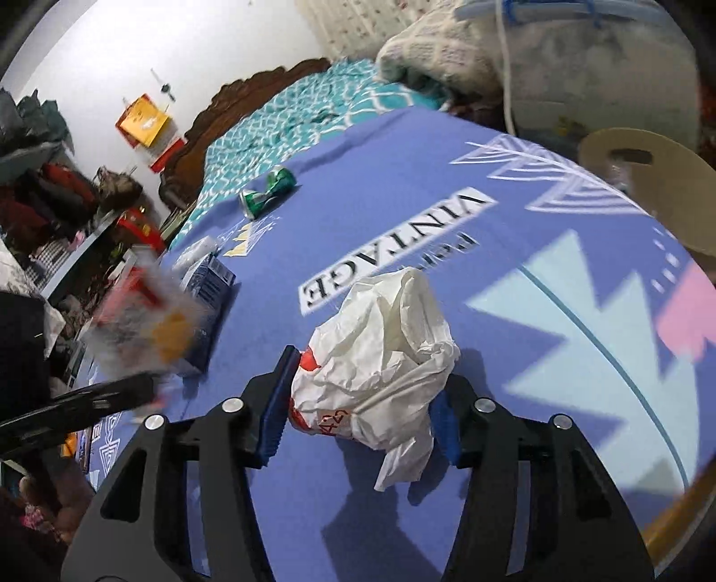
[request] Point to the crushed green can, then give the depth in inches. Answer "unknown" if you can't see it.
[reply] <268, 192>, 16.4 in
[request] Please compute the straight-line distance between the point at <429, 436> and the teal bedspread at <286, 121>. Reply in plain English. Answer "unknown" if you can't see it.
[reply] Close to 60.0 in.
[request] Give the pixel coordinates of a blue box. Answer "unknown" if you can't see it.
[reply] <208, 290>
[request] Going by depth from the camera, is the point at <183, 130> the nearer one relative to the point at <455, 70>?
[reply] No
